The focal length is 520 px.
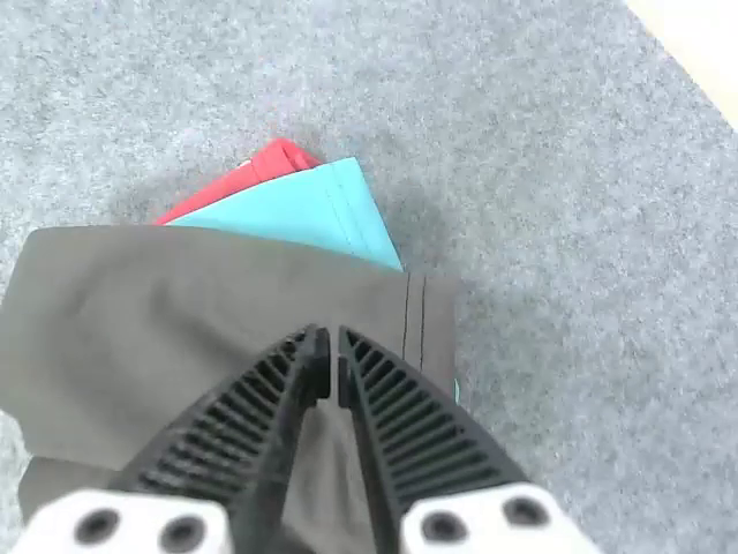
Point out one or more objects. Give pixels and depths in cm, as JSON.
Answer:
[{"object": "dark shirt", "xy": [174, 313], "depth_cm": 17.5}]

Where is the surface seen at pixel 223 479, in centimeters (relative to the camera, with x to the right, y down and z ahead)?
(-1.7, 2.6, 6.6)

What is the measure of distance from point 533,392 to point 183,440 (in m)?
0.225

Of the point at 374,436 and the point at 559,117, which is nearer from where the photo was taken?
the point at 374,436

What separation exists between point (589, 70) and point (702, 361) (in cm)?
16.7

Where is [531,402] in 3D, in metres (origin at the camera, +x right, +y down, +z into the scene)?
(0.084, 0.066, 0.262)

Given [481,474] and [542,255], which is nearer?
[481,474]

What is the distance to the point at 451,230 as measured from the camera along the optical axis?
278 millimetres

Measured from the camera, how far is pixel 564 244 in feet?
0.906

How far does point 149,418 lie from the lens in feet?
0.559

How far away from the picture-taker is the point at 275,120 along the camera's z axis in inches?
11.45

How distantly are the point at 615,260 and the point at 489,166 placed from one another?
8.2 cm

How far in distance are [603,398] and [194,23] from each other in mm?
301

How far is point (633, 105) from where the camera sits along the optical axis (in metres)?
0.291

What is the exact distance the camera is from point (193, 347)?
0.568 ft

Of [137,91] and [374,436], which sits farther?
[137,91]

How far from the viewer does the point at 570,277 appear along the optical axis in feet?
0.895

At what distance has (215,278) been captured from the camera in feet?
0.578
